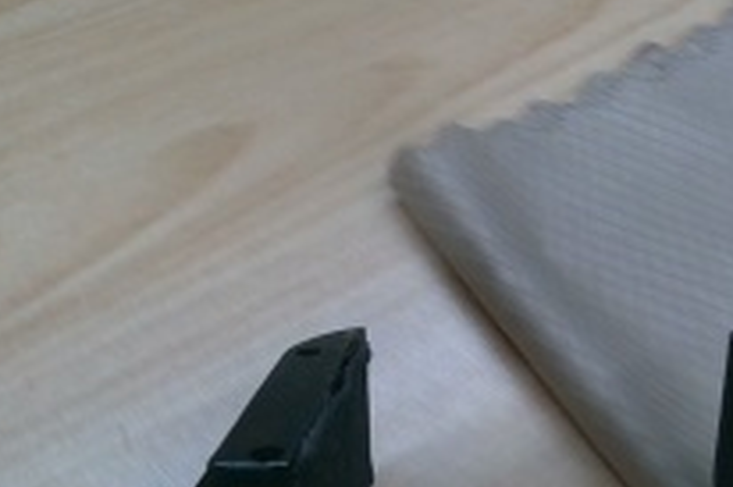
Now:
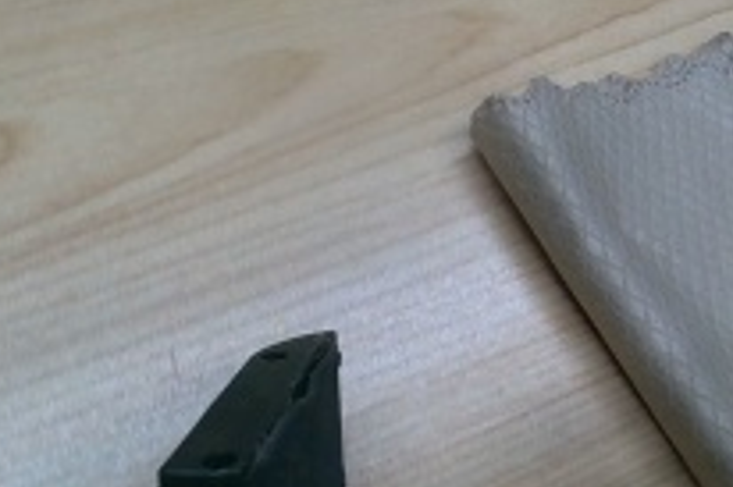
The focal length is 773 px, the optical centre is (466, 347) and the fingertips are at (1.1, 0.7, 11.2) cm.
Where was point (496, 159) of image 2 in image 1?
[415, 206]
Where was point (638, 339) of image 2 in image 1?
[567, 364]
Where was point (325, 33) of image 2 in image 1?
[256, 104]
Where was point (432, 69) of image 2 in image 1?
[359, 124]
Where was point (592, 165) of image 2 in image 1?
[509, 198]
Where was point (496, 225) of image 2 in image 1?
[424, 269]
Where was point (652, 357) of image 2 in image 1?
[582, 379]
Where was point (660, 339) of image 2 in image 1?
[585, 361]
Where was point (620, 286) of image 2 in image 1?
[540, 314]
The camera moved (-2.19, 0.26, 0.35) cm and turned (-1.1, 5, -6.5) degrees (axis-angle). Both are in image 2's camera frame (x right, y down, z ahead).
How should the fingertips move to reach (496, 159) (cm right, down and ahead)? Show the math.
Same point in image 1: (415, 206)
Lens distortion: small
Without the rotation = (415, 206) rotated by (1.1, -5, 6.5) degrees = (364, 181)
Parallax in x = 364 - 496 = -132 px
Pixels from centre = 364 - 466 = -102 px
Depth = (focal length × move right - pixels from centre × move ahead) / parallax = (773 × (-2.19) - (-102) × 0.35) / (-132) = (-1692.87 - (-35.7)) / (-132) = -1657.17 / (-132) = 12.6 cm
Right of the camera = (x - centre x) × depth / focal length = (496 - 466) × 12.6 / 773 = 0.5 cm
Down from the camera = (y - centre y) × depth / focal length = (159 - 347) × 12.6 / 773 = -3.1 cm
Offset = (right, down, depth) - fingertips = (0.5, -3.1, 12.6) - (1.1, 0.7, 11.2) = (-0.6, -3.8, 1.4) cm
Between the fingers? no
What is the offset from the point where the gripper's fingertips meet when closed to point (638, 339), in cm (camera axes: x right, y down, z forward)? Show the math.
Same point in image 1: (567, 364)
Lens distortion: small
Without the rotation = (567, 364) rotated by (1.1, -5, 6.5) degrees = (497, 357)
Parallax in x = 497 - 638 = -141 px
Pixels from centre = 497 - 466 = 31 px
Depth = (focal length × move right - pixels from centre × move ahead) / parallax = (773 × (-2.19) - 31 × 0.35) / (-141) = (-1692.87 - 10.85) / (-141) = -1703.72 / (-141) = 12.1 cm
Right of the camera = (x - centre x) × depth / focal length = (638 - 466) × 12.1 / 773 = 2.7 cm
Down from the camera = (y - centre y) × depth / focal length = (339 - 347) × 12.1 / 773 = -0.1 cm
Offset = (right, down, depth) - fingertips = (2.7, -0.1, 12.1) - (1.1, 0.7, 11.2) = (1.6, -0.8, 0.9) cm
Between the fingers? maybe
